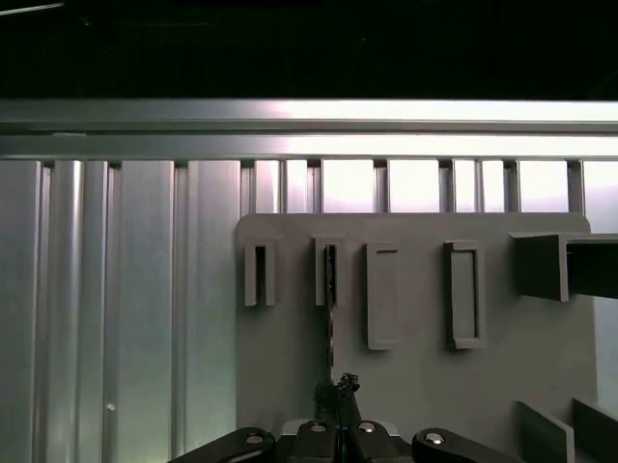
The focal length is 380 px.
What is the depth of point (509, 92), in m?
1.00
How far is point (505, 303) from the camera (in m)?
0.22
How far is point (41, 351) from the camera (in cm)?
21.9
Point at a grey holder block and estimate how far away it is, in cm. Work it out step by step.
Position in the image: (466, 327)
Endpoints: (464, 241), (466, 348)
Size in pixels = sqrt((466 - 464)^2 + (348 - 241)^2) = 107 px
Actual size ≈ 5.8 cm
Depth = focal length * actual size / size in pixels = 380 * 5.8 / 107 = 20.6 cm
